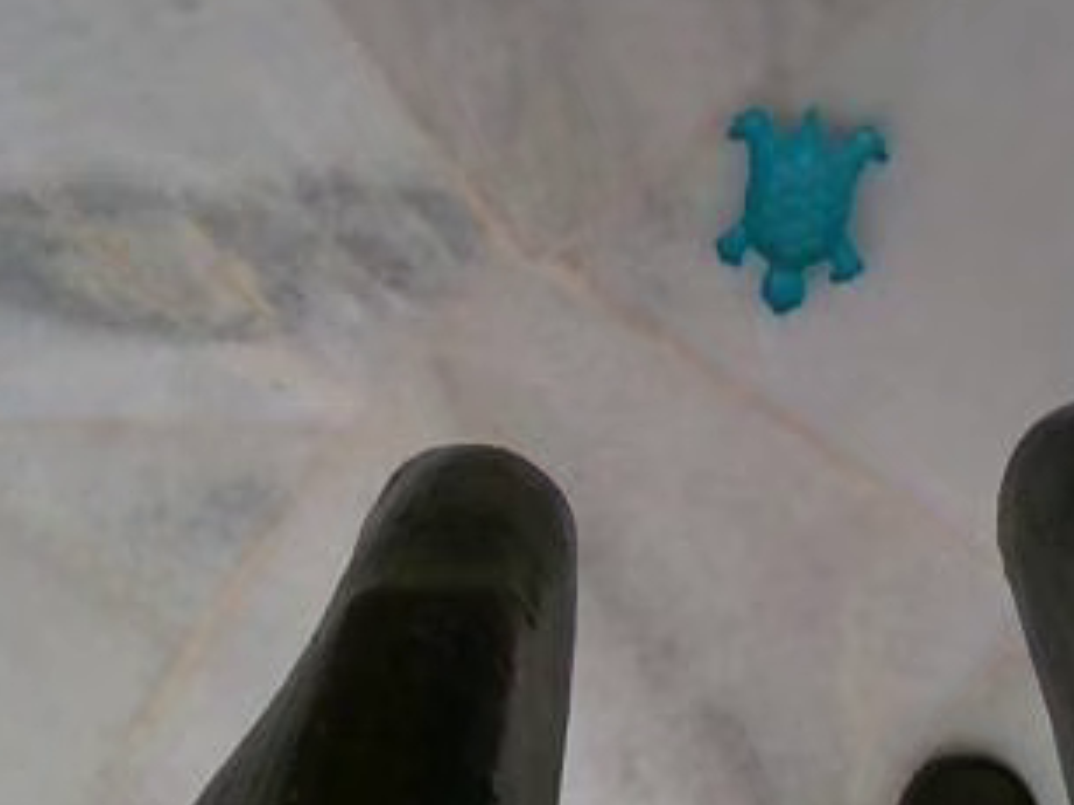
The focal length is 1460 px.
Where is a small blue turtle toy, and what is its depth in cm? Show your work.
Position in the image: (795, 194)
Opposite edges: (792, 311), (811, 109)
Size in the image = √((811 − 792)² + (311 − 109)²) = 203 px
Physical size ≈ 9.2 cm
Depth = focal length × physical size ÷ size in the image = 1460 × 9.2 ÷ 203 = 66.2 cm
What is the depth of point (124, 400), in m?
0.683
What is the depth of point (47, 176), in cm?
69.2
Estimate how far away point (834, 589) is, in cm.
64.9
